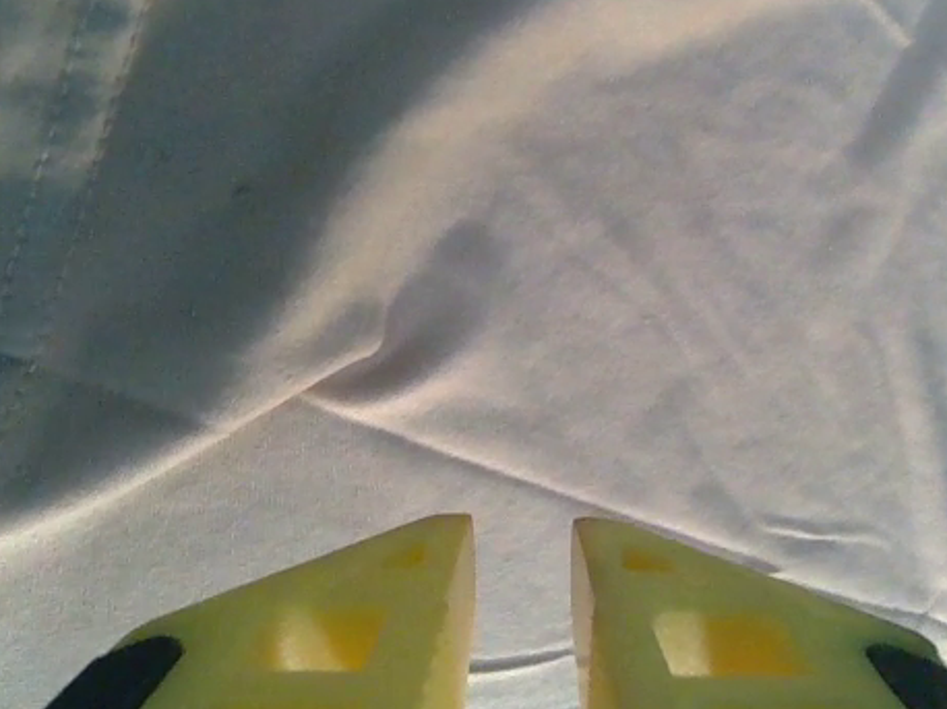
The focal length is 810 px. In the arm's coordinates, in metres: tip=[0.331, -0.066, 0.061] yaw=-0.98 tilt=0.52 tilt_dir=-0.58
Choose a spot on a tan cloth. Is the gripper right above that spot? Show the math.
Tan cloth: at (532, 185)
Where the gripper would land: (384, 396)
Gap right in the picture ≈ 0.028 m
Gap up in the picture ≈ 0.034 m
Picture right, in the arm's axes = (cos(yaw), sin(yaw)) = (cos(-0.98), sin(-0.98)) = (0.557, -0.830)
Picture up, in the arm's axes = (-sin(yaw), cos(yaw)) = (0.830, 0.557)
Move = gap right × picture right + gap up × picture up = 0.028 × (0.557, -0.830) + 0.034 × (0.830, 0.557) = (0.044, -0.004) m
New position = tip + move = (0.331, -0.066) + (0.044, -0.004) = (0.375, -0.070) m
Distance to move = √(0.044² + (-0.004)²) = 0.044 m
Lined up (within 0.02 m)? 0.044 ≥ 0.02, so no
